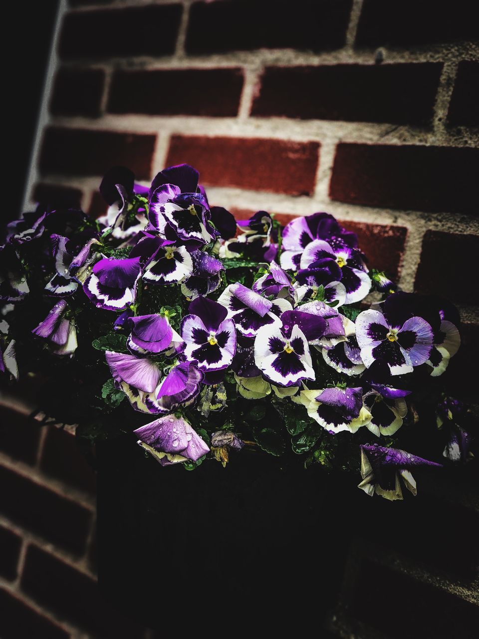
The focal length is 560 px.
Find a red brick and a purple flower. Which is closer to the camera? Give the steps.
Red brick: pixel (350, 92), depth ≈ 62.4 cm
Purple flower: pixel (388, 471), depth ≈ 43.6 cm
Comparison: 43.6 < 62.4
Closer: purple flower
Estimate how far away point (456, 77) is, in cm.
57.4
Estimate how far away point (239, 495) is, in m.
0.456
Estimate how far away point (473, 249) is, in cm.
56.6
